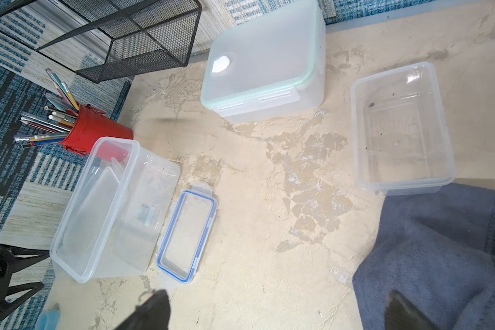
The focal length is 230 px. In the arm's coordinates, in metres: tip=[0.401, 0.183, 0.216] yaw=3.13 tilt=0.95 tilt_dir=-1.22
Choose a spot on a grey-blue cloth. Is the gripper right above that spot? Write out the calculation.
Grey-blue cloth: pixel (454, 254)
Spot straight below the gripper: (352, 292)
Offset right in the image ~ 0.087 m
Offset up in the image ~ 0.028 m
Image right, in the arm's axes = (cos(yaw), sin(yaw)) = (cos(3.13), sin(3.13)) = (-1.000, 0.012)
Image up, in the arm's axes = (-sin(yaw), cos(yaw)) = (-0.012, -1.000)
Move = offset right * image right + offset up * image up = 0.087 * (-1.000, 0.012) + 0.028 * (-0.012, -1.000) = (-0.087, -0.027) m
Target = tip + move = (0.401, 0.183) + (-0.087, -0.027) = (0.314, 0.156) m
Distance to move = sqrt((-0.087)**2 + (-0.027)**2) = 0.091 m
Lined up (within 0.02 m)? 0.091 >= 0.02, so no
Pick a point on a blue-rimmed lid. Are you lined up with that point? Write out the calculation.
Blue-rimmed lid: pixel (189, 227)
Spot straight below the gripper: (352, 292)
Offset right in the image ~ -0.271 m
Offset up in the image ~ 0.088 m
Image right, in the arm's axes = (cos(yaw), sin(yaw)) = (cos(3.13), sin(3.13)) = (-1.000, 0.012)
Image up, in the arm's axes = (-sin(yaw), cos(yaw)) = (-0.012, -1.000)
Move = offset right * image right + offset up * image up = -0.271 * (-1.000, 0.012) + 0.088 * (-0.012, -1.000) = (0.270, -0.091) m
Target = tip + move = (0.401, 0.183) + (0.270, -0.091) = (0.671, 0.092) m
Distance to move = sqrt(0.270**2 + (-0.091)**2) = 0.285 m
Lined up (within 0.02 m)? 0.285 >= 0.02, so no
